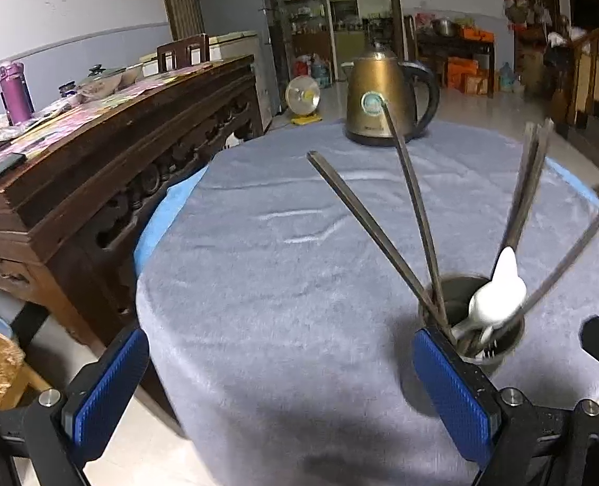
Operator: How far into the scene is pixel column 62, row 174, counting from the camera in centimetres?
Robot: about 31.7 cm
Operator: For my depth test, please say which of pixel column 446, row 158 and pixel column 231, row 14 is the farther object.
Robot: pixel column 231, row 14
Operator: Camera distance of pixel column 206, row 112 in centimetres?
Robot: about 70.6 cm
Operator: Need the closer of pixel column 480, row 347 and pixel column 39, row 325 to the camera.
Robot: pixel column 480, row 347
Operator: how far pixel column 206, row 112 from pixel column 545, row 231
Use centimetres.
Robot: about 72.9 cm
